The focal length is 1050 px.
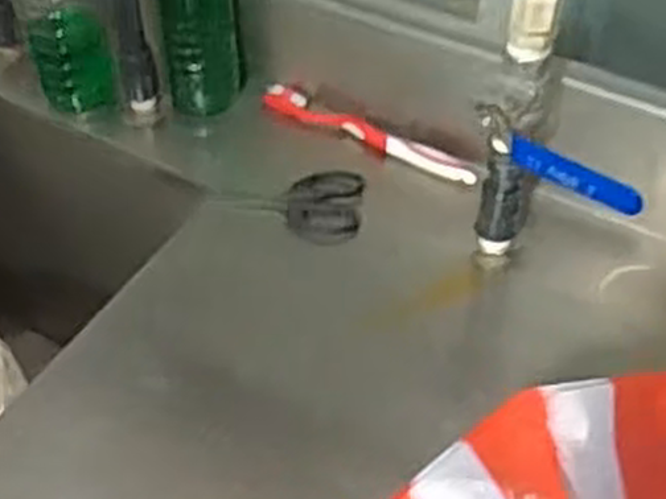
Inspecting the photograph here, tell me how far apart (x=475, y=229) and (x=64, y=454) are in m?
0.324

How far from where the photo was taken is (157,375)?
2.142ft

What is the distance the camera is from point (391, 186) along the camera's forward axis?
2.595 feet

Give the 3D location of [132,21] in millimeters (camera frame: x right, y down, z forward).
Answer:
(-154, -173, 810)

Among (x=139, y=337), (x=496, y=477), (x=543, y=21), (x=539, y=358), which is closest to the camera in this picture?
(x=496, y=477)

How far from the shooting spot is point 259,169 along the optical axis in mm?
858

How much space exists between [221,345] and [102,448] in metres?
0.105

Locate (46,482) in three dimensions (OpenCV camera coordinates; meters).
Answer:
(-0.170, 0.138, 0.601)

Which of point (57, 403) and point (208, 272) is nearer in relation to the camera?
point (57, 403)

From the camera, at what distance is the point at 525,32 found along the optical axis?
61.2 centimetres

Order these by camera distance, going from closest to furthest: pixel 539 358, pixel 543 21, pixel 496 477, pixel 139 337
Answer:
pixel 496 477 < pixel 543 21 < pixel 139 337 < pixel 539 358

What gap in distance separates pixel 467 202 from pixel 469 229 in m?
0.026

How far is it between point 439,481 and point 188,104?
21.26 inches

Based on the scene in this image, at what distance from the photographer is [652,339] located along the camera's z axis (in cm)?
69.8

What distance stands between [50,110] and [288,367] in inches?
13.62

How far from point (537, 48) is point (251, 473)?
30.1cm

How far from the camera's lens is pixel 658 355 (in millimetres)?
693

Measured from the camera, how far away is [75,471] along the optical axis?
0.608 meters

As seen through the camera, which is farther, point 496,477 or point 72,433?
point 72,433

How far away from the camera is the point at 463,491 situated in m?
0.384

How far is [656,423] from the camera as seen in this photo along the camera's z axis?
40.4cm

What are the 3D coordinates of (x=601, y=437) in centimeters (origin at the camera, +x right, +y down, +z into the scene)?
(10.2, 7.2, 40.3)
